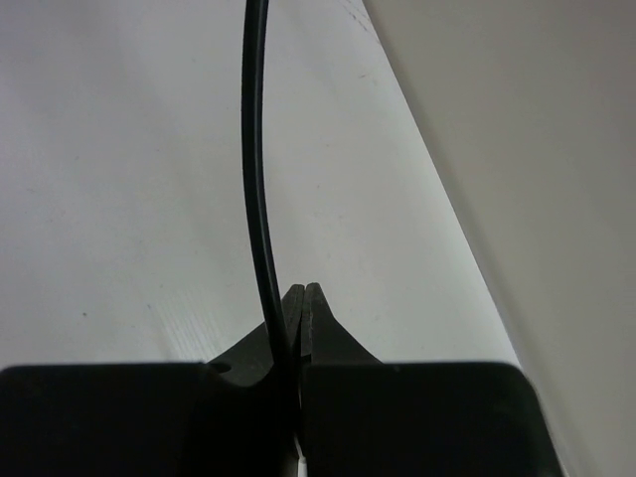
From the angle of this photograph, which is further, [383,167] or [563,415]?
[563,415]

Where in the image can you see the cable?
(256,179)

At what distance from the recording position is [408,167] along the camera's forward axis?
0.553m

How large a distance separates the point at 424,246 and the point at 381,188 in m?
0.101

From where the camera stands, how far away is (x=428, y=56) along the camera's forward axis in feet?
1.780

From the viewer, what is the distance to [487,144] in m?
0.527

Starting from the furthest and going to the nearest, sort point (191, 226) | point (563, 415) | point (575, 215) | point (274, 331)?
1. point (563, 415)
2. point (575, 215)
3. point (191, 226)
4. point (274, 331)

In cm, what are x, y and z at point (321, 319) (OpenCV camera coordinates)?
(0.0, 2.1, 10.4)

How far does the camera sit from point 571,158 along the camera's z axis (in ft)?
1.491

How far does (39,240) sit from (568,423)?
0.714m

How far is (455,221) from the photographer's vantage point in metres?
0.578

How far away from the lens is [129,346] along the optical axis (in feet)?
1.075

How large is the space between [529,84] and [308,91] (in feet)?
0.864

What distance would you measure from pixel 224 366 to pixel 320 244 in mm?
374

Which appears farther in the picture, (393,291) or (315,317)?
(393,291)

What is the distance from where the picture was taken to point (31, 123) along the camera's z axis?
0.326 metres

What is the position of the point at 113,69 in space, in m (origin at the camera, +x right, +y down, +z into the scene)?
(-0.197, -0.165, 0.372)

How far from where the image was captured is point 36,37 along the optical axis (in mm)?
343
